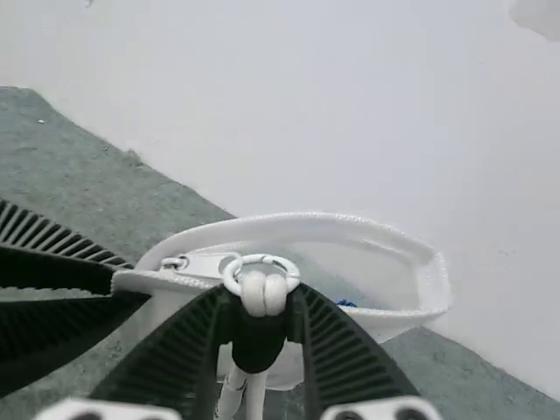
What's the distance to the surface at (416, 20) from the camera position?
=> approx. 39 centimeters
Need to know if the surface at (42, 317) is further from the camera than the surface at (417, 216). Answer yes or no.
=> no
Can you tell how far the surface at (81, 29) is from the camera?
=> approx. 58 centimeters
So is the surface at (433, 18) further from the camera than 56 centimeters, would you say? Answer yes or no.
=> no
